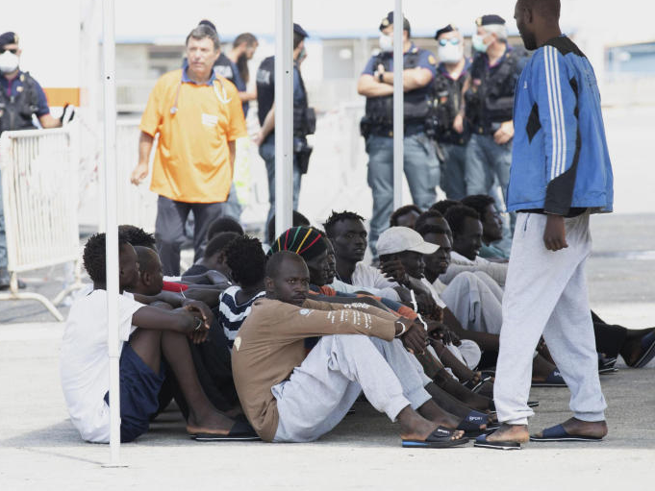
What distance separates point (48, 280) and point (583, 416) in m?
15.8

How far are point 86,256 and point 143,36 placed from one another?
47673mm

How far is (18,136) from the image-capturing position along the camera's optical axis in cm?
2249

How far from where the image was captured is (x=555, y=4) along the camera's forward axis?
11.9 metres

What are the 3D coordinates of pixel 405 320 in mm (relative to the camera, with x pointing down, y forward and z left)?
(316, 11866, -328)

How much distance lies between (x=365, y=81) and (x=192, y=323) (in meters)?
12.7

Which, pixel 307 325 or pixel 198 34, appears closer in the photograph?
pixel 307 325

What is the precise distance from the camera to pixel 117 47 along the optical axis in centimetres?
6289

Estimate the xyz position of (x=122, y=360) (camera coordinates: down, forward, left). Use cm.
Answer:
(50, 1224, 89)

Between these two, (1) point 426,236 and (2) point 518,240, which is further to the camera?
(1) point 426,236

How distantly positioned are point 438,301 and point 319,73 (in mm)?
45489

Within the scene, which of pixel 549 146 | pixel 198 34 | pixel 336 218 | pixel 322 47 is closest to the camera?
pixel 549 146

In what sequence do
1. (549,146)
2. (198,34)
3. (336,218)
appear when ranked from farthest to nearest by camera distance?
1. (198,34)
2. (336,218)
3. (549,146)

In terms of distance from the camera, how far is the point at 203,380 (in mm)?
12972

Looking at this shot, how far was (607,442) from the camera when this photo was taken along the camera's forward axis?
1209 centimetres

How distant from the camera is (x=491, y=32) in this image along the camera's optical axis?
80.3 feet

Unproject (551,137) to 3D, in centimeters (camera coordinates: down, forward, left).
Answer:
(-43, 1125, -90)

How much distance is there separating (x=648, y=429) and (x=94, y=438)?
250 cm

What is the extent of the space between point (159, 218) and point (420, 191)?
180 inches

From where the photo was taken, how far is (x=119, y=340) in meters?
11.9

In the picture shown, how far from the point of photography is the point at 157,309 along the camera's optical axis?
12050mm

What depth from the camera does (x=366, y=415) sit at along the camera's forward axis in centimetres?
1399

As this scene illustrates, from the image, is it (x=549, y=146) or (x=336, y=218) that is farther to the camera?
(x=336, y=218)
